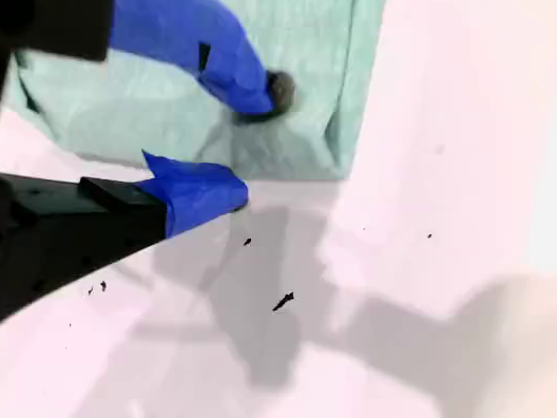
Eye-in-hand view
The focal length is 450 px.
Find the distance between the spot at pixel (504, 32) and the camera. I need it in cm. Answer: I'd estimate 8.2 cm.
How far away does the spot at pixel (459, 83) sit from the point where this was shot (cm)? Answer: Its depth is about 8.6 cm.
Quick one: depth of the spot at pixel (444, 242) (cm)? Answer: 9.0 cm or so.
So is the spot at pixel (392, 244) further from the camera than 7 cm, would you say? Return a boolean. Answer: True
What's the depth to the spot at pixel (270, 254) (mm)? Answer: Estimated at 118 mm.
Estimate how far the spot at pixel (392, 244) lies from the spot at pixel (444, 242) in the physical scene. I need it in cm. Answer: Close to 1.1 cm.
